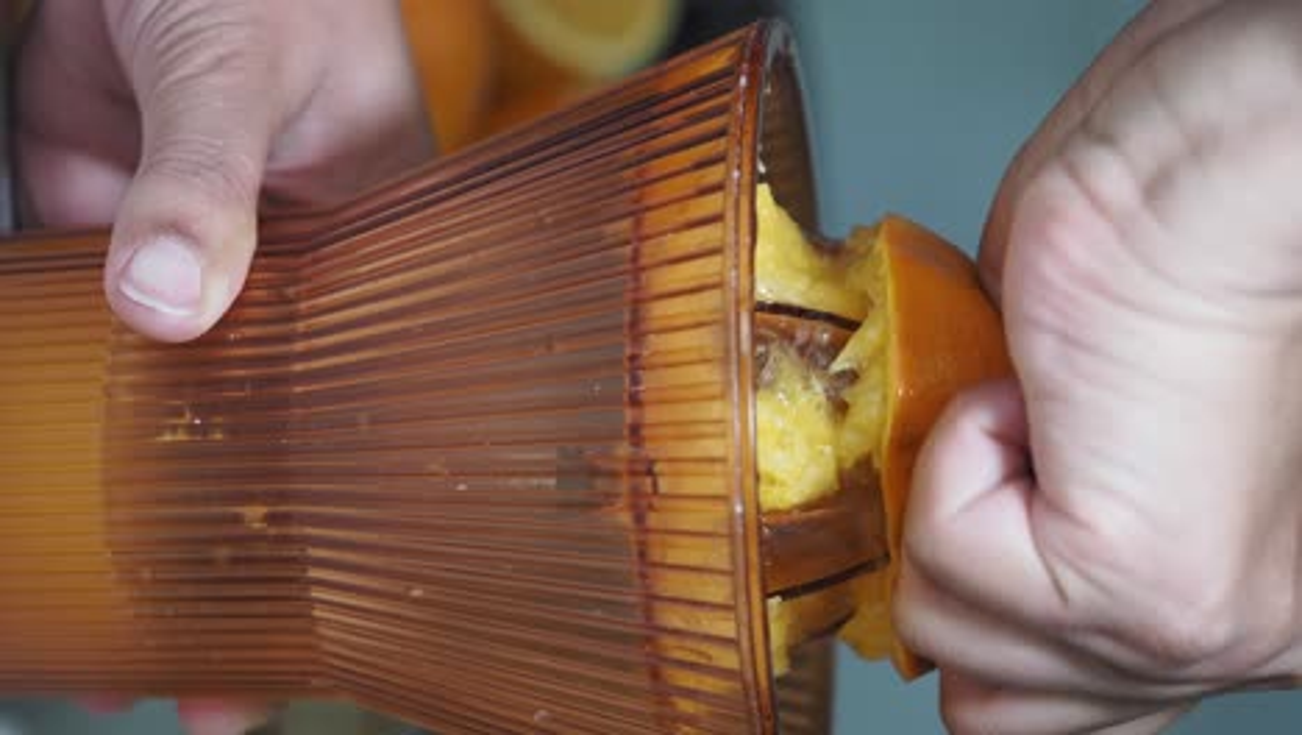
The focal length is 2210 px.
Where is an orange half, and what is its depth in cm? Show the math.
Position in the image: (919, 385)
Endpoints: (880, 652), (936, 235)
Apparent size = sqrt((936 - 880)^2 + (652 - 235)^2) = 421 px
True size: about 7.2 cm
Distance from the camera = focal length * true size / apparent size = 2210 * 7.2 / 421 = 37.8 cm
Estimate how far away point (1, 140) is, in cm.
54.1
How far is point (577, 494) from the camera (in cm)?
37.3
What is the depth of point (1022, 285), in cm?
34.3
